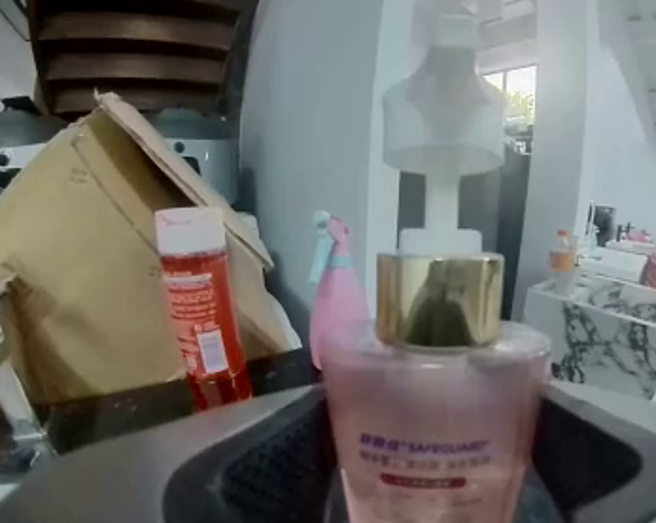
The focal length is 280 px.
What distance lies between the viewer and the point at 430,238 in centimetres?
8.6

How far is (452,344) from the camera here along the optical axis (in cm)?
8.0

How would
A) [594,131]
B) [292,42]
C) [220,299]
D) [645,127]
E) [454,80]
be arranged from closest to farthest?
[454,80], [220,299], [594,131], [292,42], [645,127]

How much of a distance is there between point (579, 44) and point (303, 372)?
4.897ft

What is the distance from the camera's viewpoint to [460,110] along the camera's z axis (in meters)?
0.070

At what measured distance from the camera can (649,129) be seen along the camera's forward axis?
8.449 ft

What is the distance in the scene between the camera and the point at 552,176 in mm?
905

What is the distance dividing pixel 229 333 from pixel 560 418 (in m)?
0.269

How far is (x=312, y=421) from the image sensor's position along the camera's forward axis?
99 mm

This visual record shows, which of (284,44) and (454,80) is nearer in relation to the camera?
(454,80)

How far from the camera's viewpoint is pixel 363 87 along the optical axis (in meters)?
0.638

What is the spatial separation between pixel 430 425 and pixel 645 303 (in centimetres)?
124.5

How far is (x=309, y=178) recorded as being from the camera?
981mm

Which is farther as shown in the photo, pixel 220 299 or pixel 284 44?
pixel 284 44

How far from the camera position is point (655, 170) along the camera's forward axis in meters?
2.731

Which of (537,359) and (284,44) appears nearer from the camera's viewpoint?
(537,359)

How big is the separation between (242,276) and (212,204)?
105mm

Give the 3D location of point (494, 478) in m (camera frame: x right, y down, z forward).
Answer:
(0.050, 0.078, 0.073)

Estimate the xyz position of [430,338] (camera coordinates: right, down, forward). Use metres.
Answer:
(0.030, 0.024, 0.082)

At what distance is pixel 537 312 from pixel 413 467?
87.9 cm

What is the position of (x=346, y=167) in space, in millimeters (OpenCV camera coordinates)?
(42, -250, 745)

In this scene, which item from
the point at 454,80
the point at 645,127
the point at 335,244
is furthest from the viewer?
the point at 645,127

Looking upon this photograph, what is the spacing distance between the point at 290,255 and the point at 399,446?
119.6 centimetres
